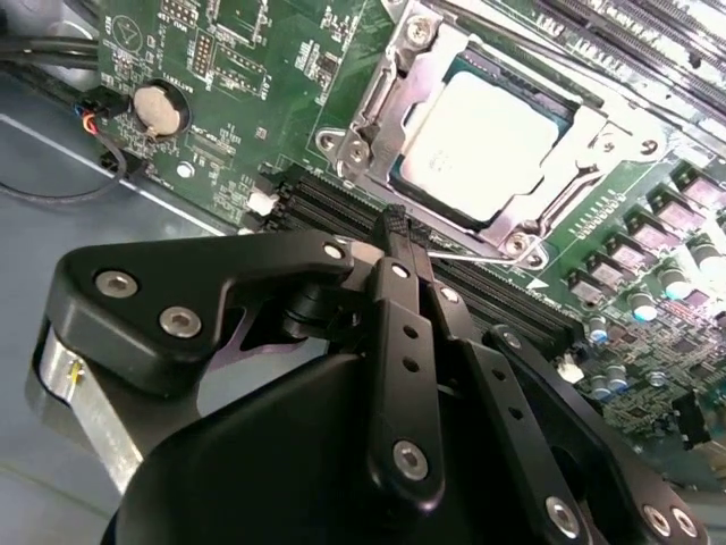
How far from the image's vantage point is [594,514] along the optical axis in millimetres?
83

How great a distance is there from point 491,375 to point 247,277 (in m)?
0.053

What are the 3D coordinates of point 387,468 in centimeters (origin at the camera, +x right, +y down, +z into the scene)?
(0.3, 2.6, 5.9)

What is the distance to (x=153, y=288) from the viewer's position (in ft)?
0.244

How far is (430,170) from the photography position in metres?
0.159

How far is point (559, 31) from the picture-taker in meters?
0.129

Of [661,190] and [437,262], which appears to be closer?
[661,190]

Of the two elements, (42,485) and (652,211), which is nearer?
(42,485)

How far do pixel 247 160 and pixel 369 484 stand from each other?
15.5 centimetres

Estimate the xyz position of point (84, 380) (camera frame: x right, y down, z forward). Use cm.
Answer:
(-4.3, 1.7, 6.9)

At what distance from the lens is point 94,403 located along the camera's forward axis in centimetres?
6.8

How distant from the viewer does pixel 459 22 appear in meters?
0.133

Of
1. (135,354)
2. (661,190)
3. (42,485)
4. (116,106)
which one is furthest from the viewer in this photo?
(116,106)

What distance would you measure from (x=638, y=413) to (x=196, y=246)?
223mm

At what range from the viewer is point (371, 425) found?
0.215ft

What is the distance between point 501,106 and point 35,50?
193mm

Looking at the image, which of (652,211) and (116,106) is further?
(116,106)

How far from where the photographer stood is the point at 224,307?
0.080 meters

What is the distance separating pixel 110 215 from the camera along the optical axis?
189mm

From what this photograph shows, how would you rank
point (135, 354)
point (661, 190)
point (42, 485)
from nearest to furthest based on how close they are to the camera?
point (135, 354) < point (42, 485) < point (661, 190)

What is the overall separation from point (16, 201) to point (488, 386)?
0.188m

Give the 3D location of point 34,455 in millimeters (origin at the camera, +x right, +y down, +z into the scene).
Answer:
(-92, 52, 125)

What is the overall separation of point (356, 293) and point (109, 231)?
12.6 centimetres
